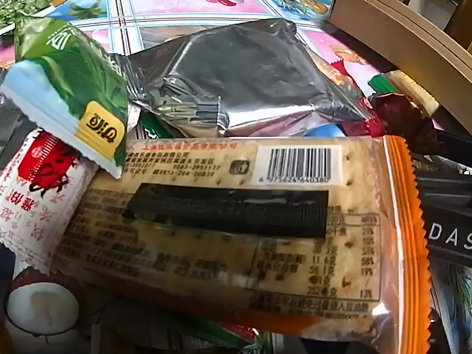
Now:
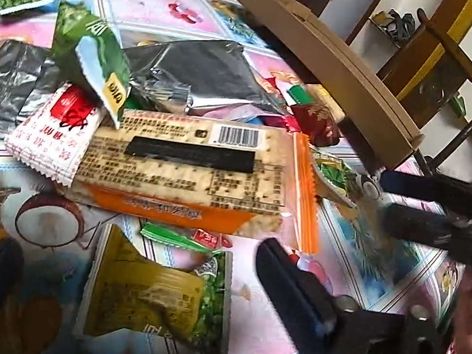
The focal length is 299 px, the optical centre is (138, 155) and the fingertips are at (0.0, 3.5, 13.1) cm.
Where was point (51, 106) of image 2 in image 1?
[20, 162]
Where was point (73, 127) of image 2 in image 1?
[47, 191]
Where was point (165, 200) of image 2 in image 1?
[177, 295]
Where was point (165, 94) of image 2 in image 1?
[187, 114]
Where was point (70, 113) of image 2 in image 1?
[43, 169]
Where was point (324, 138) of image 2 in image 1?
[424, 139]
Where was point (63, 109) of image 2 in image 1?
[34, 164]
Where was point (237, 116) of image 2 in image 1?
[296, 130]
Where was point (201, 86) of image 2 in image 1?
[238, 94]
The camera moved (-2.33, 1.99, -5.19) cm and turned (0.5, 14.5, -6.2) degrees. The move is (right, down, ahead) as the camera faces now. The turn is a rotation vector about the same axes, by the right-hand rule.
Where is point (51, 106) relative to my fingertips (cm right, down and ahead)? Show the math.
Match in image 1: (20, 162)
Lens distortion: small
With the camera's turn undone = (20, 162) rotated by (-0.5, -14.5, 6.2) degrees = (-80, 147)
Shift in x = -80 - 51 = -131 px
Pixels from centre = -80 - 138 = -218 px
Depth = (focal length × move right - pixels from centre × move ahead) / shift = (299 × (-2.33) - (-218) × (-5.19)) / (-131) = (-696.67 - 1131.42) / (-131) = -1828.09 / (-131) = 14.0 cm
Right of the camera ≈ -4.2 cm
Down from the camera ≈ -2.4 cm
From the fingertips = (right, down, depth) - fingertips = (-4.2, -2.4, 14.0) - (0.0, 3.5, 13.1) = (-4.2, -5.9, 0.9) cm
Would the fingertips close on that exact spot? no
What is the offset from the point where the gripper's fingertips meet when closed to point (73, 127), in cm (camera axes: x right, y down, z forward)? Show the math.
Match in image 1: (47, 191)
Lens distortion: small
With the camera's turn undone = (47, 191) rotated by (-0.5, -14.5, 6.2) degrees = (-49, 183)
Shift in x = -49 - 73 = -122 px
Pixels from centre = -49 - 138 = -187 px
Depth = (focal length × move right - pixels from centre × move ahead) / shift = (299 × (-2.33) - (-187) × (-5.19)) / (-122) = (-696.67 - 970.53) / (-122) = -1667.2 / (-122) = 13.7 cm
Right of the camera = (x - centre x) × depth / focal length = (73 - 138) × 13.7 / 299 = -3.0 cm
Down from the camera = (y - centre y) × depth / focal length = (127 - 155) × 13.7 / 299 = -1.3 cm
From the fingertips = (right, down, depth) - fingertips = (-3.0, -1.3, 13.7) - (0.0, 3.5, 13.1) = (-3.0, -4.8, 0.6) cm
Would the fingertips close on that exact spot? no
